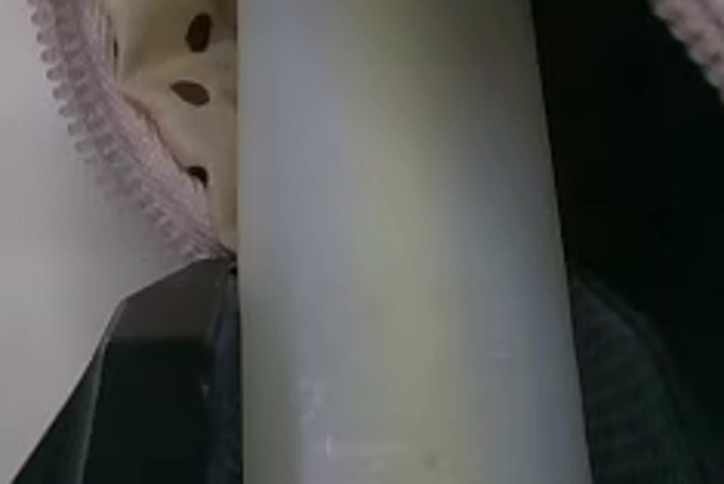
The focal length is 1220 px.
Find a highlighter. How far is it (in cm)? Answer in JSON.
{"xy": [398, 402], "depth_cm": 7.7}
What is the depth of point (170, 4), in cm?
10.3
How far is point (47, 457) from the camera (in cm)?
6.7
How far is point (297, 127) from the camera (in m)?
0.086
